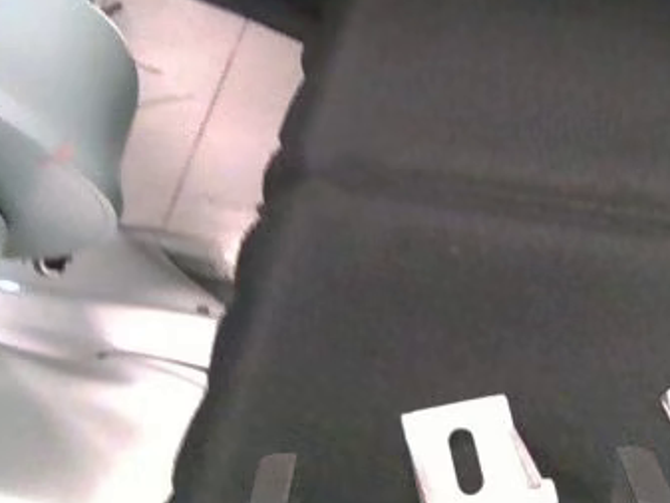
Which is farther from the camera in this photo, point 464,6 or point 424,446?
point 464,6

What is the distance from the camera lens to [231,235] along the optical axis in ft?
3.58

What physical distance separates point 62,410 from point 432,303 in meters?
0.41

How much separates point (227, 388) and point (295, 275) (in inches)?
1.79

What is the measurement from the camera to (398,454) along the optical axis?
0.847 ft

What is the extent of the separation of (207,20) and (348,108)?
99.4 cm

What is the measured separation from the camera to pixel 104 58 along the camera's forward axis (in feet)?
1.09

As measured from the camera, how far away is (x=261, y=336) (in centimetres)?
27.6

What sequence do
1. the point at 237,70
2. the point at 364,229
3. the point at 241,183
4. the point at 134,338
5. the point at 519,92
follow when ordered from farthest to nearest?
the point at 237,70
the point at 241,183
the point at 134,338
the point at 519,92
the point at 364,229

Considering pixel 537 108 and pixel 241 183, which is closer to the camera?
pixel 537 108

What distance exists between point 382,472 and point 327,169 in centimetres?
11.3

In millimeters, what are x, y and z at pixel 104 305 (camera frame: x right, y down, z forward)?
(-204, 47, 721)

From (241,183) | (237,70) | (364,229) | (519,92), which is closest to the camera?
(364,229)

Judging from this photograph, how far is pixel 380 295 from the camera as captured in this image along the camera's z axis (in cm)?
28.0

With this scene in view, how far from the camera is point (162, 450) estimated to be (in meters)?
0.61

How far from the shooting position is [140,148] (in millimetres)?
1150

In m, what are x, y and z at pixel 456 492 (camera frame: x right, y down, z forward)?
(0.037, 0.072, 0.238)

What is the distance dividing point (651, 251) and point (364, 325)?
4.29 inches

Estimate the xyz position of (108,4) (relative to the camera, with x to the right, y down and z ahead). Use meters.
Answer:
(-0.359, -0.394, 1.255)

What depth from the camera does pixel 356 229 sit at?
0.29 meters

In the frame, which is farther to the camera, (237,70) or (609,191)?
(237,70)

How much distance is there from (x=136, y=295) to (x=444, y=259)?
0.52 metres

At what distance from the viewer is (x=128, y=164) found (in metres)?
1.14
